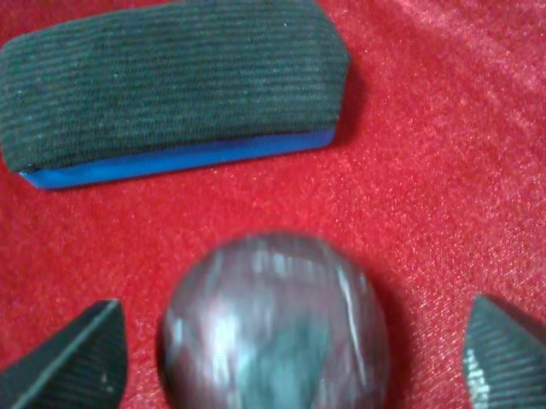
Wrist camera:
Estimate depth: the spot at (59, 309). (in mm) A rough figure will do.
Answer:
169
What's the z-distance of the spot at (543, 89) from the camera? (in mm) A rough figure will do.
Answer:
192
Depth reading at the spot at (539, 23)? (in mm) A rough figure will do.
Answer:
205
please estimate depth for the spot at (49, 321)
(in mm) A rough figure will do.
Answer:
168
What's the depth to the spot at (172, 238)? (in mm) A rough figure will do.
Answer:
178
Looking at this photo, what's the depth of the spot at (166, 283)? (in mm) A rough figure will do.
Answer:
171
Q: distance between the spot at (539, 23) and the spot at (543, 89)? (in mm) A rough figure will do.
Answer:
32
